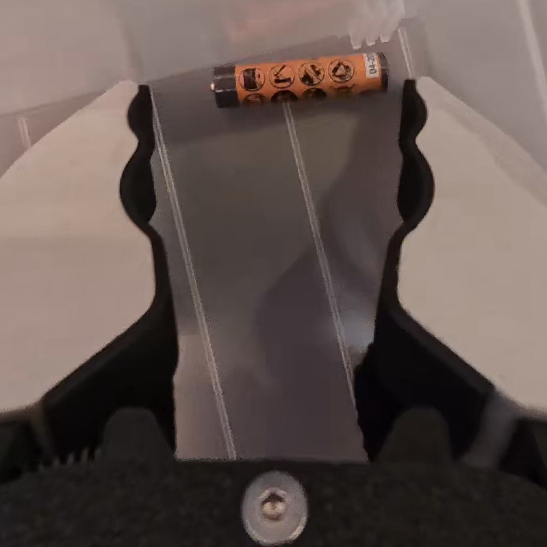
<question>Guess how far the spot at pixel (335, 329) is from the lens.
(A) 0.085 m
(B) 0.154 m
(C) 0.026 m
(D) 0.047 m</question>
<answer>(B) 0.154 m</answer>
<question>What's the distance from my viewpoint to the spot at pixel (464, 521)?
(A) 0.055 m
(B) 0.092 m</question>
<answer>(A) 0.055 m</answer>
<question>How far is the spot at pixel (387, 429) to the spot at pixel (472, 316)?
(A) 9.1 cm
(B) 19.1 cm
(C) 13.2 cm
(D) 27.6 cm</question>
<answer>(A) 9.1 cm</answer>
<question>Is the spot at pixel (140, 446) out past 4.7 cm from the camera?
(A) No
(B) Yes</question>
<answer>(B) Yes</answer>
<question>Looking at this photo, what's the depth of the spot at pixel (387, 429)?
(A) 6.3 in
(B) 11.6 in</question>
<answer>(A) 6.3 in</answer>
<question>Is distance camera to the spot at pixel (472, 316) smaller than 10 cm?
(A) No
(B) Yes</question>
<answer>(B) Yes</answer>
